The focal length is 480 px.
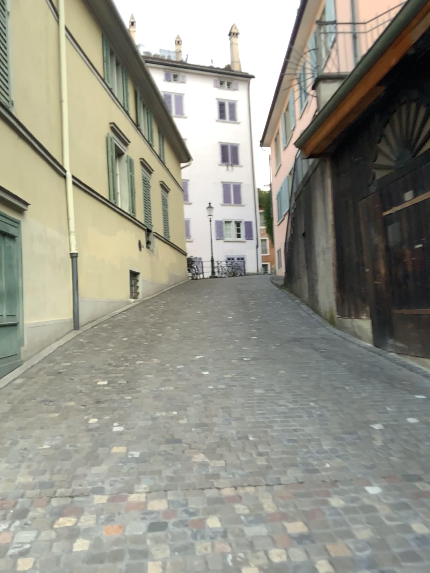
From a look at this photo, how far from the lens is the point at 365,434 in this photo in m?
3.58

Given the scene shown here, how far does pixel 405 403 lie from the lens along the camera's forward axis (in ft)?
14.0

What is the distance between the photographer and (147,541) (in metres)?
2.30

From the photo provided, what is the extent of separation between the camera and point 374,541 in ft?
7.41

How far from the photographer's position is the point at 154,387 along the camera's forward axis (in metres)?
4.88

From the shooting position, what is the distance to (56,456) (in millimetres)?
3238

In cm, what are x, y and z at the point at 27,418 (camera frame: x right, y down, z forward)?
(-158, 112, 398)

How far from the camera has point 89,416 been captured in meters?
4.02

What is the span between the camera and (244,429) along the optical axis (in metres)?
3.71

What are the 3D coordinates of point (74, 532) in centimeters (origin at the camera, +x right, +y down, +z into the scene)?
(-71, 124, 237)

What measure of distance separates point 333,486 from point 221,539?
82 centimetres

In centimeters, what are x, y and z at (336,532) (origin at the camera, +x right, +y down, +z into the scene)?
(59, 121, 233)

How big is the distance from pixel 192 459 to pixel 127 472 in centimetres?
44

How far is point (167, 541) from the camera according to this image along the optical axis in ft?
7.53
